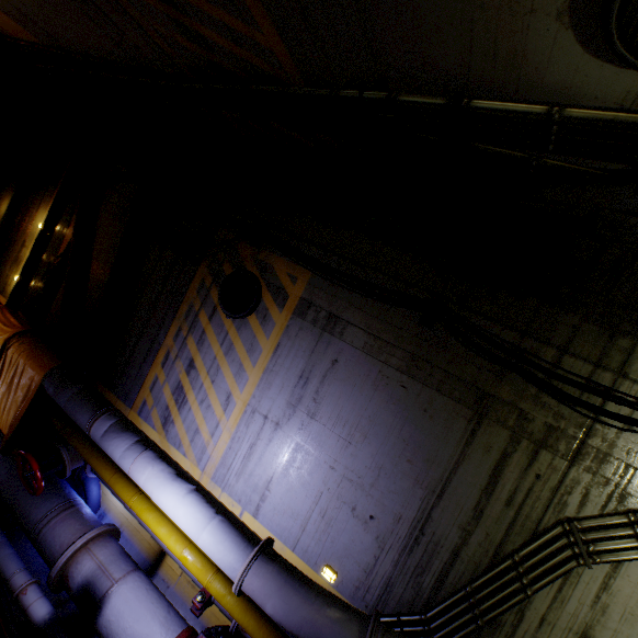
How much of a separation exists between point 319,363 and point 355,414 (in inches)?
34.9

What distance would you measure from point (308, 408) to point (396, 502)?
1.66 m

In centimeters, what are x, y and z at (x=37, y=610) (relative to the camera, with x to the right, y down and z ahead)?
(-348, 361, 437)

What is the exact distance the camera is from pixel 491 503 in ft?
13.8

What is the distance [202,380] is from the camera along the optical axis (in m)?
5.90

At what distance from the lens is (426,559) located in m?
4.37

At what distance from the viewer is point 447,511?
14.3 feet

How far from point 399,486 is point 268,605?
198 centimetres

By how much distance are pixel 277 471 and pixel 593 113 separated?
5.19 meters

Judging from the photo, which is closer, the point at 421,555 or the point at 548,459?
the point at 548,459

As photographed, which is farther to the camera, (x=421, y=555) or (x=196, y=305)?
(x=196, y=305)

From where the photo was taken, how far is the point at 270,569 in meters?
3.90

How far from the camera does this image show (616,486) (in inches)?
151

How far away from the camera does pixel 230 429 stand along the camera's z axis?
5589 mm

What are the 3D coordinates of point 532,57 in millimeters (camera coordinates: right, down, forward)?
(1283, -1574, 2101)

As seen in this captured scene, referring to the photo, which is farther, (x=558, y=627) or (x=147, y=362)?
(x=147, y=362)

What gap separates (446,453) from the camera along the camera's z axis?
4441 mm

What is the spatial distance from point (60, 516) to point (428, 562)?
5.18 meters

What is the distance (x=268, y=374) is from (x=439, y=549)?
10.4 ft

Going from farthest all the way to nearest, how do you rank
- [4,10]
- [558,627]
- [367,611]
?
[4,10], [367,611], [558,627]

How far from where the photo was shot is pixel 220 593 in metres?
4.12

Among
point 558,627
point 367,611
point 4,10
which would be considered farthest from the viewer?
point 4,10

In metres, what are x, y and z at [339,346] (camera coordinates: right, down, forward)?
(0.29, 0.41, 5.12)
